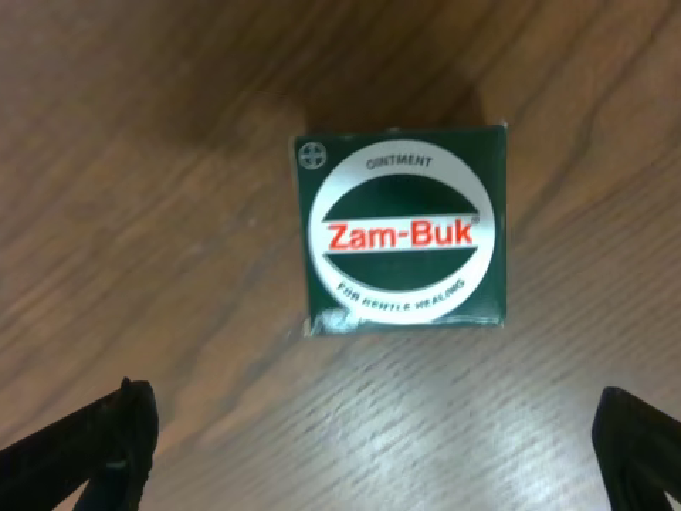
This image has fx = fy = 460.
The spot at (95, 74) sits 0.17 m from the camera.
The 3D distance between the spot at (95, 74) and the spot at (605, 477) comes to 0.19 m.
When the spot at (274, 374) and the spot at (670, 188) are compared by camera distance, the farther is the spot at (274, 374).
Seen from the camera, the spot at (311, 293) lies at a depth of 0.14 m.
